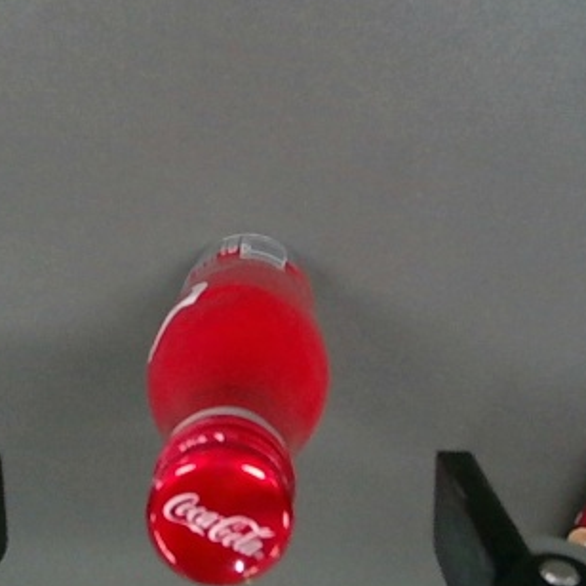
the red cap physical width ... 3 cm.
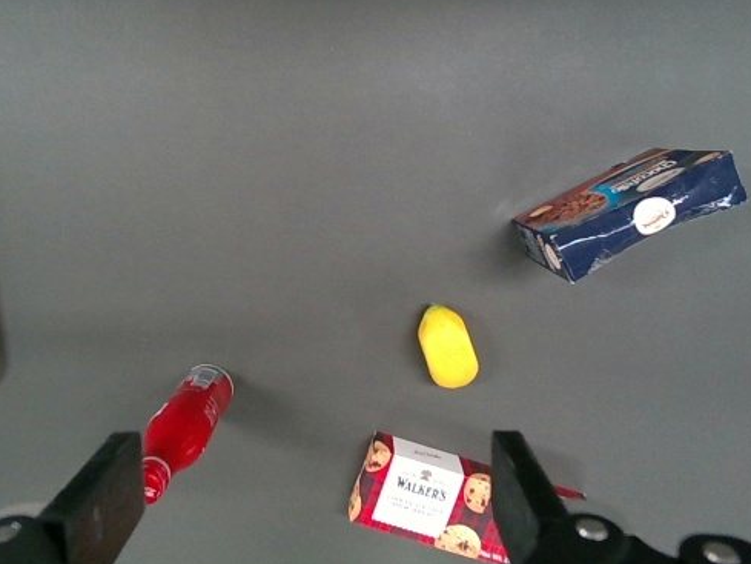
the yellow fruit physical width ... 4 cm.
